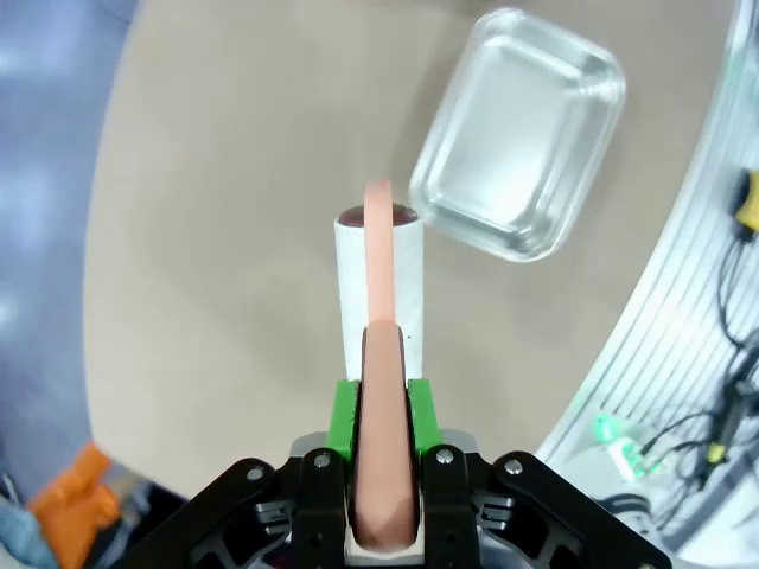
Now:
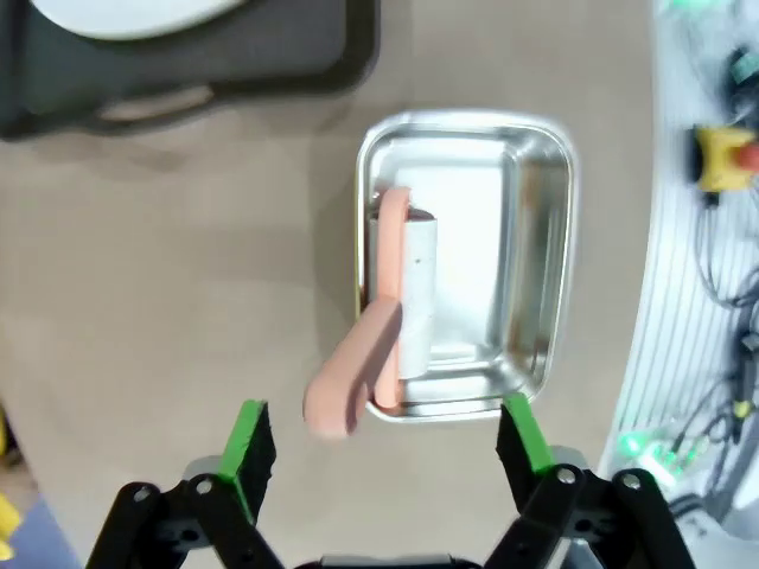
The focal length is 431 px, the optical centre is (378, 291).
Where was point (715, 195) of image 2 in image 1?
[751, 233]
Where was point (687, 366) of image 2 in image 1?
[679, 381]
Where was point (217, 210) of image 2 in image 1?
[361, 41]
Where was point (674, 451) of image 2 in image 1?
[642, 453]
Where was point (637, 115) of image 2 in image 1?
[689, 103]
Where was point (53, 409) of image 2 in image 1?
[150, 153]
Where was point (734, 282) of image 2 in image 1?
[745, 329]
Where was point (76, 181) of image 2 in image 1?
out of view
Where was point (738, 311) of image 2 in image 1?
[742, 355]
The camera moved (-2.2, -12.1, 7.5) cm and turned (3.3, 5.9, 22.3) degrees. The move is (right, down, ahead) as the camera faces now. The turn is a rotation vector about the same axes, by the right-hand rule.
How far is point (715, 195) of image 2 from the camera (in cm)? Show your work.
Same point in image 1: (751, 233)
Lens distortion: too large to triangulate
Depth by eye: about 43.2 cm
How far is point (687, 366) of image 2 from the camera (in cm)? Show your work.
Same point in image 1: (679, 381)
Lens distortion: too large to triangulate
Depth by eye: about 53.4 cm
